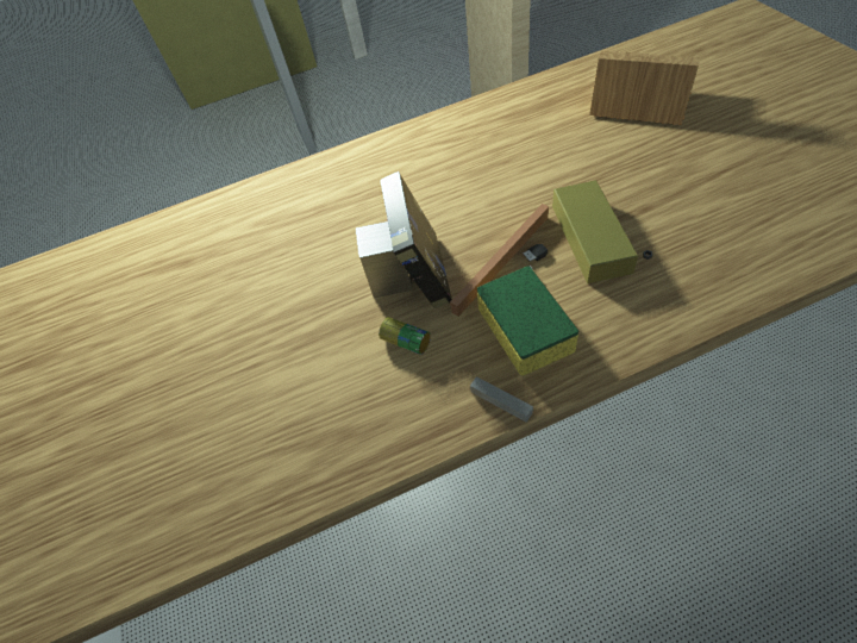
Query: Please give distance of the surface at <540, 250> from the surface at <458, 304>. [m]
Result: 0.126m
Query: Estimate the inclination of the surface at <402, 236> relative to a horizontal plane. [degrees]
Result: 16 degrees
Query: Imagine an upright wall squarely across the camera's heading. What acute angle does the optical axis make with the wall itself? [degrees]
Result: 36 degrees
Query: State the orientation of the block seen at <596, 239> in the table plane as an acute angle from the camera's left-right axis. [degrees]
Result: 80 degrees
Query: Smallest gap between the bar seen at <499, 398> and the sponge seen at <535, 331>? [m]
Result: 0.029m
